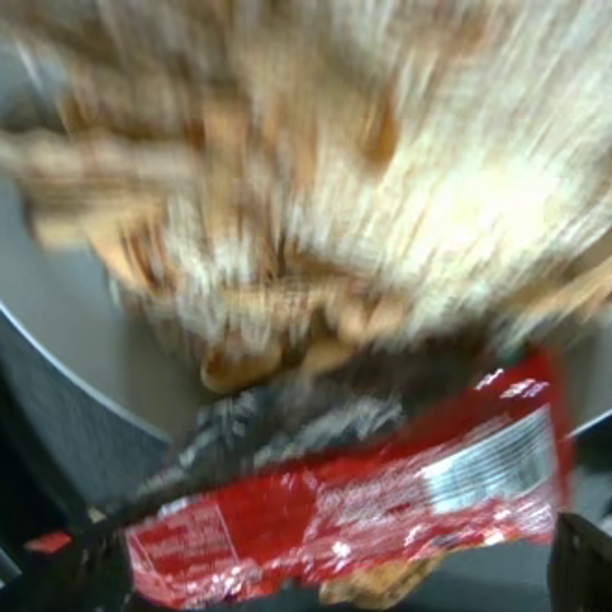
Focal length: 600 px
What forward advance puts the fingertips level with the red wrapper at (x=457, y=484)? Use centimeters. 3.4
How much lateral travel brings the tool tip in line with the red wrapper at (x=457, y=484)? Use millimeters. 26 right
